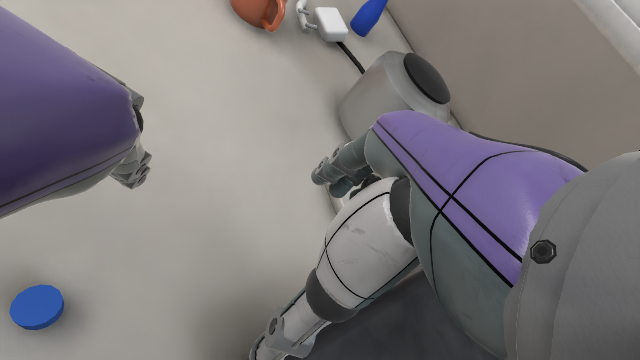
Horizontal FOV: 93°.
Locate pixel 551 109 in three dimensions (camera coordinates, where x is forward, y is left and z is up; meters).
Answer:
(0.664, -0.509, 0.155)

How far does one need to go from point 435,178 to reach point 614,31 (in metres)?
0.89

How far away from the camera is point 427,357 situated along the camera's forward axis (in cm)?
29.7

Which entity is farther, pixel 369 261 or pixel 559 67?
pixel 559 67

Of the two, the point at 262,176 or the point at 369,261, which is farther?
the point at 262,176

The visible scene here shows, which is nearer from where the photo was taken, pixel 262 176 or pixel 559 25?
pixel 262 176

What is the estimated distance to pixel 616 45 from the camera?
581mm

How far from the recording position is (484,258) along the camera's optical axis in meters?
0.06

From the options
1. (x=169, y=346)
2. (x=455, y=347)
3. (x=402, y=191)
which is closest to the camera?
(x=402, y=191)

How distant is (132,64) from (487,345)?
1.378 feet

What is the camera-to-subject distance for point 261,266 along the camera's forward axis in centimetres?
32.2

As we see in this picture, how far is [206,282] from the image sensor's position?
0.28m

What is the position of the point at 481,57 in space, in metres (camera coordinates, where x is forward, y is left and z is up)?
(0.758, -0.406, 0.308)

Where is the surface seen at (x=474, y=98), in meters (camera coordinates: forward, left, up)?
(0.781, -0.399, 0.211)

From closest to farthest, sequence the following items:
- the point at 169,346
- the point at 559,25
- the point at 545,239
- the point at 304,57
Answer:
1. the point at 545,239
2. the point at 169,346
3. the point at 304,57
4. the point at 559,25

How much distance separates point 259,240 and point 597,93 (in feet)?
2.37

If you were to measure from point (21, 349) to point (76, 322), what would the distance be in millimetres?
30

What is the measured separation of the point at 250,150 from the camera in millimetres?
388

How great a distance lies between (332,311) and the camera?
10.6 cm

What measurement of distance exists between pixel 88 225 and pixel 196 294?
108mm

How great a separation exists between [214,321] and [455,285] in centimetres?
26.4

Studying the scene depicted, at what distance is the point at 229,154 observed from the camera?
0.37 meters

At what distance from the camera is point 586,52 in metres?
0.61
